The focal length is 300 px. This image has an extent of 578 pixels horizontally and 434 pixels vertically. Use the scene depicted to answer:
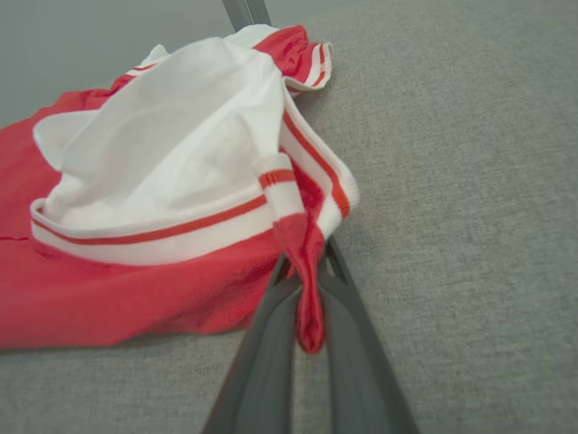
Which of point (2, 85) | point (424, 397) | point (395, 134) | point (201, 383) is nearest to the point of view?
point (424, 397)

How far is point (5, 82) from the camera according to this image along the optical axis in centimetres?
65.3

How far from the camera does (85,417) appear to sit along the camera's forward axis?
0.386 ft

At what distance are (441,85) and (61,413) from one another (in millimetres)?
240

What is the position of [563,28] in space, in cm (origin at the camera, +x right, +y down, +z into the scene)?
(16.6, -11.4, 16.5)

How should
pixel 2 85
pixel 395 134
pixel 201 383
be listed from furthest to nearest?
pixel 2 85
pixel 395 134
pixel 201 383

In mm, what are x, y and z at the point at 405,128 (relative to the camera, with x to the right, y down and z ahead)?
(60, -45, 150)

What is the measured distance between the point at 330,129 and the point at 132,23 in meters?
0.614

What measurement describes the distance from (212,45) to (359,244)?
0.105 metres

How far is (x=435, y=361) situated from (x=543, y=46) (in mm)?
187

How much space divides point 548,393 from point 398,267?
2.25 inches

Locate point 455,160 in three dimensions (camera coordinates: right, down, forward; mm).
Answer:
(76, -26, 131)

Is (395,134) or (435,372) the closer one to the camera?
(435,372)

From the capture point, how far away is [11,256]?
15.9 cm

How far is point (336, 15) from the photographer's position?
0.260 meters

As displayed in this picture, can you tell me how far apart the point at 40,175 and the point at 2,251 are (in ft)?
0.195

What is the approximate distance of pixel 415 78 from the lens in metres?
0.170

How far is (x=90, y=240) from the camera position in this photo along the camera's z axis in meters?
0.129

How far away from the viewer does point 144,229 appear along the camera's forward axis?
122 mm

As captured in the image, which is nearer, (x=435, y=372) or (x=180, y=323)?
(x=435, y=372)

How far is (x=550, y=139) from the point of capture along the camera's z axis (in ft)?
0.408

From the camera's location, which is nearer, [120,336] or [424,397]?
[424,397]

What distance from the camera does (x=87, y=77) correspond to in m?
0.652
